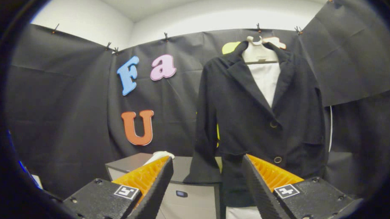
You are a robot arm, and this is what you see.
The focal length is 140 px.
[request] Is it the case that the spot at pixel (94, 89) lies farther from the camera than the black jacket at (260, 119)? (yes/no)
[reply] Yes
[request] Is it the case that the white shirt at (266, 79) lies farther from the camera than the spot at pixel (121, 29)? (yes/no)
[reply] No
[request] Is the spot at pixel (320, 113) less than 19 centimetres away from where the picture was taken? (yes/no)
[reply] No
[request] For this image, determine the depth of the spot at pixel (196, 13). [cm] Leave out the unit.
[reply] 111.1
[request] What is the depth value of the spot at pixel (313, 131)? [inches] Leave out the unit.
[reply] 12.0
